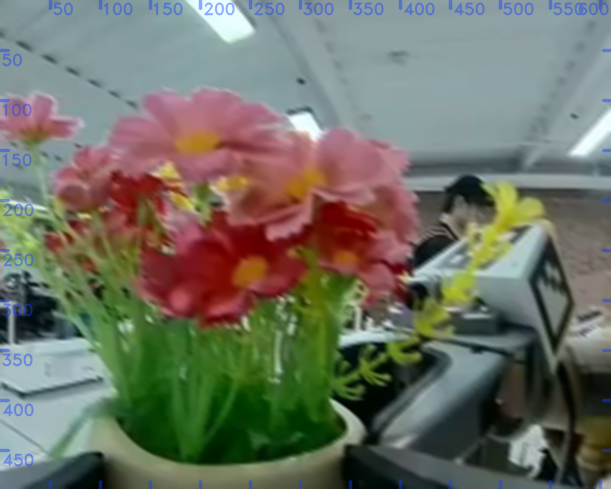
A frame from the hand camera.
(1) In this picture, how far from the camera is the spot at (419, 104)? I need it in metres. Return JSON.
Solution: {"value_m": 3.55}
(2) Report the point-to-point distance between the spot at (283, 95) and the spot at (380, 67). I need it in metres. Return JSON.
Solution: {"value_m": 0.99}
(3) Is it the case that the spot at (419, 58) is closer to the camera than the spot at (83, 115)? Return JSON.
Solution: {"value": true}
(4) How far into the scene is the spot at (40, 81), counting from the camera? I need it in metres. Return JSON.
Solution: {"value_m": 2.85}
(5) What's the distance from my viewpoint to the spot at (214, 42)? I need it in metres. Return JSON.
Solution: {"value_m": 2.67}
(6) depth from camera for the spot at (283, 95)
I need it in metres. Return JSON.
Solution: {"value_m": 3.47}
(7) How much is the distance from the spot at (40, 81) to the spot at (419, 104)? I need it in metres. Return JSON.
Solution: {"value_m": 3.96}
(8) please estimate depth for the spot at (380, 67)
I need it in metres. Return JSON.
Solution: {"value_m": 2.99}
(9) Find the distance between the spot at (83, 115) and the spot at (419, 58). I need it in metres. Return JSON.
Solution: {"value_m": 3.74}
